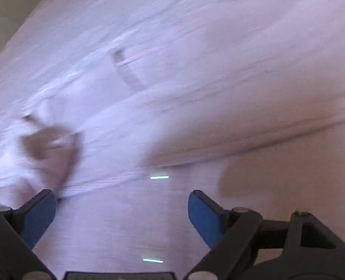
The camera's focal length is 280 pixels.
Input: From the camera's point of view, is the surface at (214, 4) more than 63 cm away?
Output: No
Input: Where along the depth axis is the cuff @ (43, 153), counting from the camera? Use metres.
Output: 0.294 m
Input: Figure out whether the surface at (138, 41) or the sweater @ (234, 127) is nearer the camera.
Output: The sweater @ (234, 127)
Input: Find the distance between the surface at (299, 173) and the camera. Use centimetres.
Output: 17.2 cm
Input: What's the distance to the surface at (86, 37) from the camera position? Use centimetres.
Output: 54.3 cm
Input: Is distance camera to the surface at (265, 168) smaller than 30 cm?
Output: Yes
